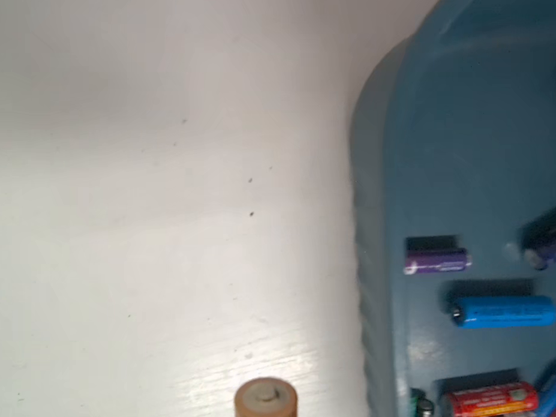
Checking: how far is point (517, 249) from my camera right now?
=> Somewhere near 0.198 meters.
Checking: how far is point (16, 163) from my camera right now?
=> Somewhere near 0.155 meters.
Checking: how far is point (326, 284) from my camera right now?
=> Somewhere near 0.186 meters.
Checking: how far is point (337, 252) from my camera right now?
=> Somewhere near 0.184 meters.
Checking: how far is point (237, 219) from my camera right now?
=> Somewhere near 0.173 meters.
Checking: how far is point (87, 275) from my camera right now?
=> Somewhere near 0.166 meters.
